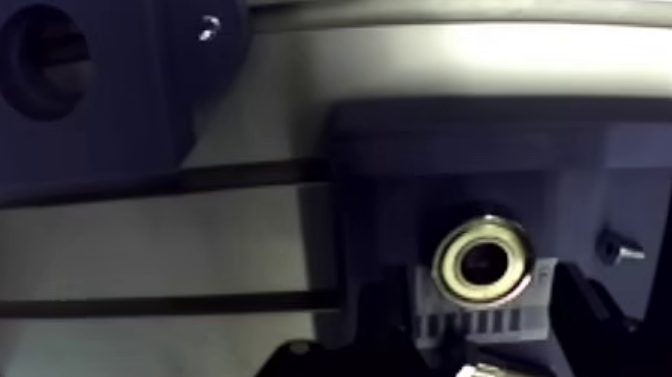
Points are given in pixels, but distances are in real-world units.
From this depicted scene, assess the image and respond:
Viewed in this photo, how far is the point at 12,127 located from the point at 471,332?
0.170 meters

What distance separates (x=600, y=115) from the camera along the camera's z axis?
153mm

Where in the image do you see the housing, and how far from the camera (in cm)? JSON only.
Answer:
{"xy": [43, 65], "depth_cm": 17.4}

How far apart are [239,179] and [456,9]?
9.0 cm

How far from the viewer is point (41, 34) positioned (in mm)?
169

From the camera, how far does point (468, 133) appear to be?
5.89 inches

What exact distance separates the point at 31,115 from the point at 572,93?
0.168 meters

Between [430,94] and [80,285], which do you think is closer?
[430,94]

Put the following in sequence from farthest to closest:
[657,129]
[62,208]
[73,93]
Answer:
[62,208]
[73,93]
[657,129]

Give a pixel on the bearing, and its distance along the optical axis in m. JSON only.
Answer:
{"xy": [486, 262], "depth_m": 0.187}

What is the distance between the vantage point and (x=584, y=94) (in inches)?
6.85

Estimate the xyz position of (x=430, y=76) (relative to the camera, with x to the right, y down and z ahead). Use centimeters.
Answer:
(2.9, -3.5, 17.5)

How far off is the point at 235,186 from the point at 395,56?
0.068 metres

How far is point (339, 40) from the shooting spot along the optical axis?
0.561ft

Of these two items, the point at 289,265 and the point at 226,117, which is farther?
the point at 289,265

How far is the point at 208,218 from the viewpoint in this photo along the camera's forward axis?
196mm

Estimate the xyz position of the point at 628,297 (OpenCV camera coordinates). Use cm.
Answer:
(11.0, 4.0, 19.5)

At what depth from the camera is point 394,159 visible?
0.502 ft

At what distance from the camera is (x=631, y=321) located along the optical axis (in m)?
0.128
